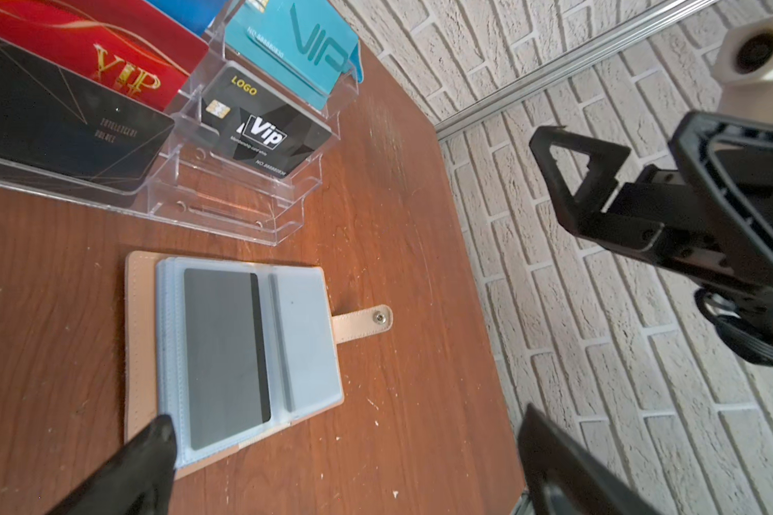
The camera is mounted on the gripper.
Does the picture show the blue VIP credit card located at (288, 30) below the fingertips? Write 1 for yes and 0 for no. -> 0.
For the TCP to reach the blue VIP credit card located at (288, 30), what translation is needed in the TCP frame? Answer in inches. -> 1.4 inches to the left, 3.7 inches up, 7.2 inches forward.
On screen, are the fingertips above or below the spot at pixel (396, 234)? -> Below.
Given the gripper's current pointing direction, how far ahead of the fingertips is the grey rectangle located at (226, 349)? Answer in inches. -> Approx. 3.5 inches.
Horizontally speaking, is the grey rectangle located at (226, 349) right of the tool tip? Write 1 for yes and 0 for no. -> 0
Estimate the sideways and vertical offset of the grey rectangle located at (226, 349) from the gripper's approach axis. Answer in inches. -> 2.7 inches to the left, 2.4 inches down.
